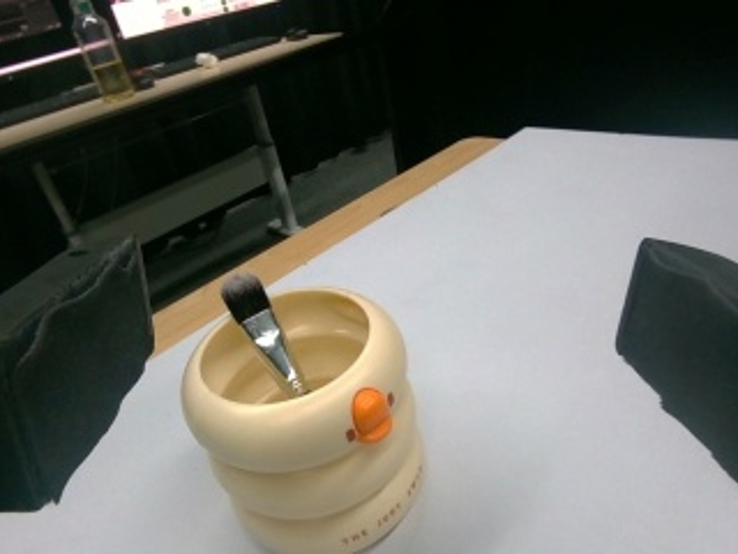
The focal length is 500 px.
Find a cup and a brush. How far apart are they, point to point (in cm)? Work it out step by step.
Cup: at (305, 421), depth ≈ 18.6 cm
Brush: at (261, 333), depth ≈ 24.3 cm
Offset across the image ≈ 3.7 cm
Depth offset = 24.3 - 18.6 = 5.7 cm
Total distance = sqrt(offset across the image^2 + depth offset^2) = sqrt(3.7^2 + 5.7^2) = 6.8 cm
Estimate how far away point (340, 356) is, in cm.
27.0
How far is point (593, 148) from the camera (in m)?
0.579
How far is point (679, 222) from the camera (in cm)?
41.4
